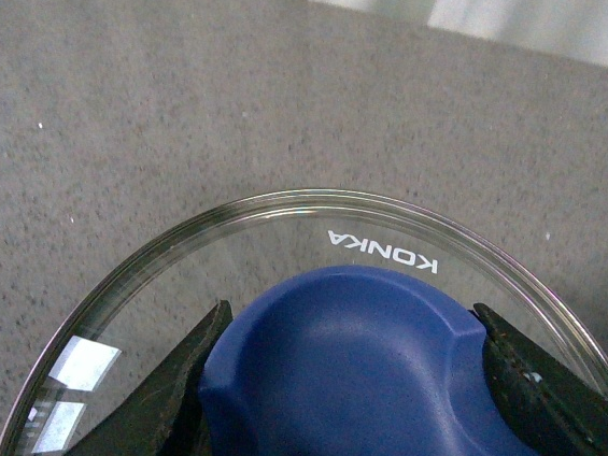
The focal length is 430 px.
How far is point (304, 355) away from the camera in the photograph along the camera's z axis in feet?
0.283

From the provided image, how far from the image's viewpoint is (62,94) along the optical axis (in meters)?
0.342

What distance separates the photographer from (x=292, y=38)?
15.97 inches

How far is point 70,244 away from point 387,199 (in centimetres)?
19.1

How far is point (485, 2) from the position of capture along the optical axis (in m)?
0.388

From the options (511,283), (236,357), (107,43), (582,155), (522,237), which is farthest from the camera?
(107,43)

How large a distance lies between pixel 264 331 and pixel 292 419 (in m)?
0.017

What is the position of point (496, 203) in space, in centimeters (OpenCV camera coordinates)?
(12.6, -1.6, 27.8)

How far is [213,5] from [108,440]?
0.466m

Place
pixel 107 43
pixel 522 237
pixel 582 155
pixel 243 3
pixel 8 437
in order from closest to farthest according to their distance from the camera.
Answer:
pixel 8 437 < pixel 522 237 < pixel 582 155 < pixel 107 43 < pixel 243 3

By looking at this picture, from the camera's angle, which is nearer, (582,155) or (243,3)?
(582,155)

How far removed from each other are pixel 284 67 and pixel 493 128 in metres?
0.181

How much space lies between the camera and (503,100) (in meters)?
0.351

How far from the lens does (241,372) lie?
76 millimetres

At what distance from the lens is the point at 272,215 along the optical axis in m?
0.153

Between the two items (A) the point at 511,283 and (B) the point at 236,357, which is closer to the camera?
(B) the point at 236,357

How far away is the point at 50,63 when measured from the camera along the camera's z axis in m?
0.369

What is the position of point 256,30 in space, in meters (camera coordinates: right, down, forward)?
(-0.046, -0.190, 0.413)

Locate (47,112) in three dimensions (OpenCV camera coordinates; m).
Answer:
(-0.196, -0.088, 0.328)

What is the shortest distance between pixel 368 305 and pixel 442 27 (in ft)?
1.363

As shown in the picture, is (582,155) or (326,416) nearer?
(326,416)

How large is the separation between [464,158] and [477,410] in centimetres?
25.7

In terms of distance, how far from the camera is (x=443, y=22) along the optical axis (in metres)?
0.417
